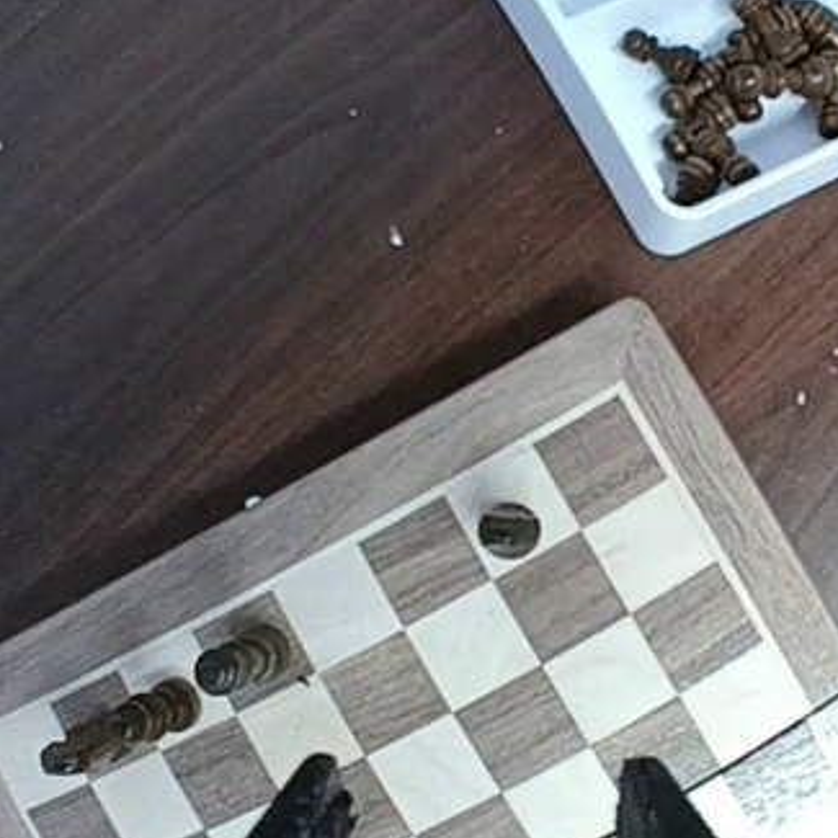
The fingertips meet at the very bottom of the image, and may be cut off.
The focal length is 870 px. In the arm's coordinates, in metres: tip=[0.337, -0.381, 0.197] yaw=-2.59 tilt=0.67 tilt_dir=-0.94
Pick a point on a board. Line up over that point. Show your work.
Board: pixel (478, 689)
Where the gripper would land: (515, 655)
Error right in the picture ≈ -0.011 m
Error up in the picture ≈ -0.011 m
Picture right, in the arm's axes = (cos(yaw), sin(yaw)) = (cos(-2.59), sin(-2.59)) = (-0.852, -0.524)
Picture up, in the arm's axes = (-sin(yaw), cos(yaw)) = (0.524, -0.852)
Move = error right * picture right + error up * picture up = -0.011 * (-0.852, -0.524) + (-0.011) * (0.524, -0.852) = (0.004, 0.015) m
Goal = tip + move = (0.337, -0.381) + (0.004, 0.015) = (0.341, -0.366) m
Distance to move = sqrt(0.004^2 + 0.015^2) = 0.016 m
Lined up already (within 0.02 m)? 0.016 < 0.02, so yes
